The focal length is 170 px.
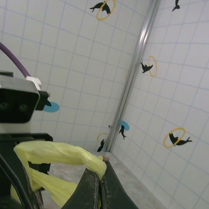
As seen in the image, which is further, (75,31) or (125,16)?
(125,16)

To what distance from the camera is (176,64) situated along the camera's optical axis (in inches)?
27.69

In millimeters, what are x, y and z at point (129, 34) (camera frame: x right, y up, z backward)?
(118, 337, -828)

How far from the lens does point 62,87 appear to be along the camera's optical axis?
75.0cm

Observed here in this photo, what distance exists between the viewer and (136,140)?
82.9 centimetres

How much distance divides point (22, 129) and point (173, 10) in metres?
0.816

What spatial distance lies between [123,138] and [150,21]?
59.9 cm

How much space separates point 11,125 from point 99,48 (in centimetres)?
66.8

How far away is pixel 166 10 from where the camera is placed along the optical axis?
786 mm

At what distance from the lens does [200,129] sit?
589 millimetres

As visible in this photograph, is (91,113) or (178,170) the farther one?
(91,113)

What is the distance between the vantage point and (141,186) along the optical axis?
0.709 m

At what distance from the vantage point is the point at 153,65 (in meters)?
0.802

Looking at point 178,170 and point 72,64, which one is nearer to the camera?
point 178,170

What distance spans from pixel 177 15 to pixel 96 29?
35.0 cm

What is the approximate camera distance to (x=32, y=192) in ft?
0.426

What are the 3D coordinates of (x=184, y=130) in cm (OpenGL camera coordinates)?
(29.2, -9.5, -63.6)
